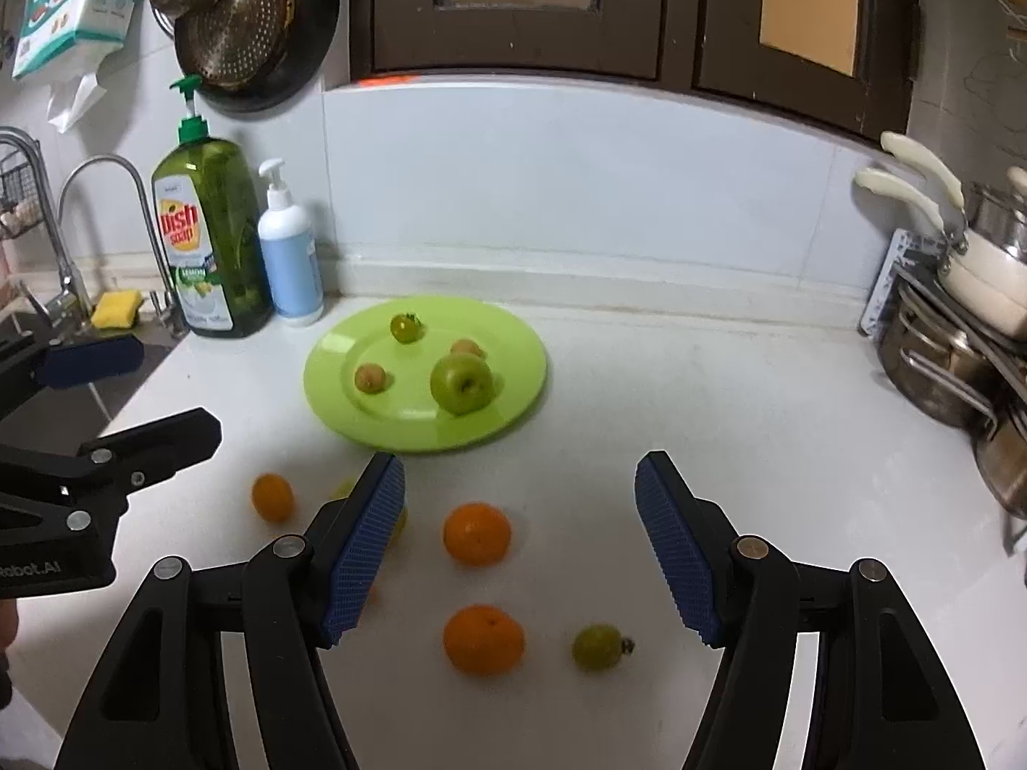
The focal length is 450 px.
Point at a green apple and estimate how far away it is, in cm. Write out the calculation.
Position in the image: (462, 383)
Edges: (432, 397), (490, 368)
Size in pixels = √((490 − 432)² + (397 − 368)²) = 65 px
True size ≈ 5.1 cm
Depth = focal length × true size / size in pixels = 450 × 5.1 / 65 = 35.3 cm
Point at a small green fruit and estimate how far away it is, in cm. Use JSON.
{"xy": [597, 646], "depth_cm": 19.3}
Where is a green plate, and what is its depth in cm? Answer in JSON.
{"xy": [513, 405], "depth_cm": 35.9}
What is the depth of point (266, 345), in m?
0.436
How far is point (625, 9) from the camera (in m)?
0.397
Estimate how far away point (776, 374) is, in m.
0.432
